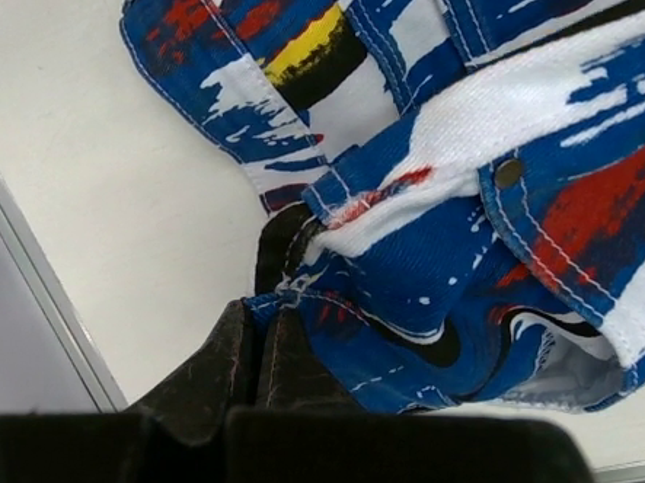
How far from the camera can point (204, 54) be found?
229 millimetres

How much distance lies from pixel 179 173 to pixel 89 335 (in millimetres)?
121

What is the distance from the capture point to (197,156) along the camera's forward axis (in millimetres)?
276

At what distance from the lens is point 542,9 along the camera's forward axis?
0.679 feet

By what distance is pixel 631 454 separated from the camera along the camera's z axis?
0.971 ft

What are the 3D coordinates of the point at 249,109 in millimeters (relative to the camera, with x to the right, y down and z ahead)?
(-31, -55, 240)

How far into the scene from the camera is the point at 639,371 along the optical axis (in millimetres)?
161

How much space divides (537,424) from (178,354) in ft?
1.001

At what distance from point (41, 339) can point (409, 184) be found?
0.295m

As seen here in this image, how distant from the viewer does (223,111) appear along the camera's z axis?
9.48 inches

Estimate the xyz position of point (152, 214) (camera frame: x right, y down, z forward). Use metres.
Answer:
(-0.088, -0.014, 0.291)

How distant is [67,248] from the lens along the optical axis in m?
0.306

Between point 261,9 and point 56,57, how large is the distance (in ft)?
0.383

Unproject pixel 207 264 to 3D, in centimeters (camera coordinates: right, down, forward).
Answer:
(-6.0, 1.2, 29.6)

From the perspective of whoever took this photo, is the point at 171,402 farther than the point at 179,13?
No

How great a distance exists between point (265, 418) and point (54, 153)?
29.2 cm

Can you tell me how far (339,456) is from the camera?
3.2 cm

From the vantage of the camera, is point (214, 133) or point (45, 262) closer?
point (214, 133)

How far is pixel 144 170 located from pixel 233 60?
0.085 m

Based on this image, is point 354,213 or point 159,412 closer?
point 159,412

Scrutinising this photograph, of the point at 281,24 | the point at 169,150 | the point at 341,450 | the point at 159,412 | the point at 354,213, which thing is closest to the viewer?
the point at 341,450

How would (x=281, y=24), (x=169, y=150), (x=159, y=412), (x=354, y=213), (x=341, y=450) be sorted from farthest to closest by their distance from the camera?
(x=169, y=150)
(x=281, y=24)
(x=354, y=213)
(x=159, y=412)
(x=341, y=450)

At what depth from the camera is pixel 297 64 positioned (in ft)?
0.750
